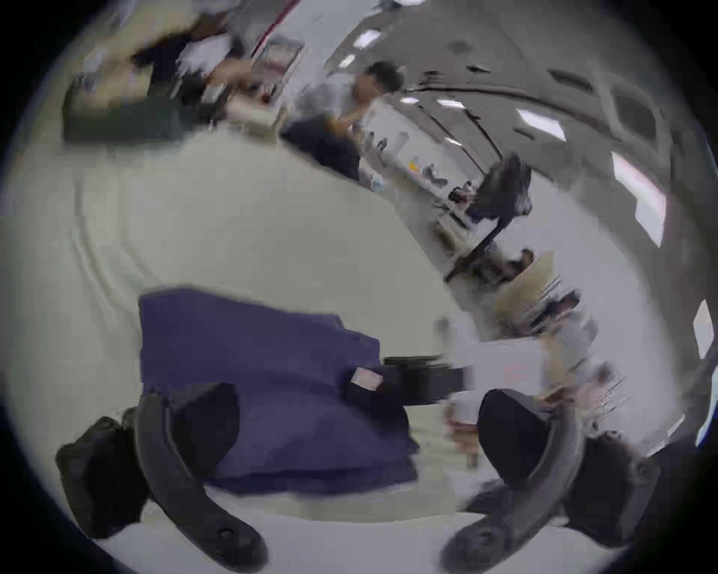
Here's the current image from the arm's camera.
> Out of the point at (355, 173) and the point at (324, 186), which is closer in?
The nearer to the camera, of the point at (355, 173) and the point at (324, 186), is the point at (324, 186).
> Depth to the point at (384, 304), please.
Relative to the camera, the point at (384, 304) sits at a depth of 478 mm.
> what is distance of the point at (304, 288) to the camera
The depth at the point at (304, 288) is 346 mm.
> The point at (384, 304) is how far from the point at (325, 120)?
The Euclidean distance from the point at (325, 120) to the point at (384, 304) measures 1041 mm.
> Which is the far one, the point at (425, 338) or the point at (325, 120)?
Of the two, the point at (425, 338) and the point at (325, 120), the farther is the point at (325, 120).
> Give the 3D distance separating the point at (304, 288) and the point at (290, 129).
The actual distance between the point at (304, 288) and the point at (290, 129) is close to 1113 mm.
